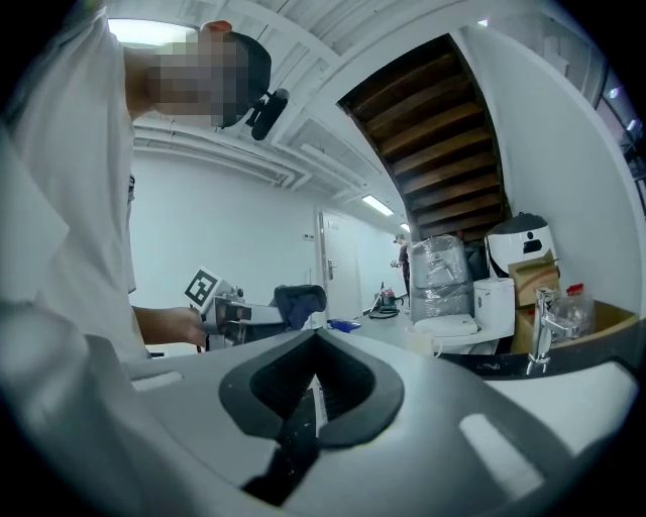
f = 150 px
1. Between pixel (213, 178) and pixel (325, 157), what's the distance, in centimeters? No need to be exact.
approximately 145 centimeters
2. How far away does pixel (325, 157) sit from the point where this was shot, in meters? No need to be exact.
approximately 1.75 meters
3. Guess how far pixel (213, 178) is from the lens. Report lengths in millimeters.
approximately 1585 millimeters
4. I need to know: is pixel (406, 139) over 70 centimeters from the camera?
yes
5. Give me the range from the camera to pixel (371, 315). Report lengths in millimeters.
approximately 2779 millimeters
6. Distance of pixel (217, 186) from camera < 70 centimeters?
no
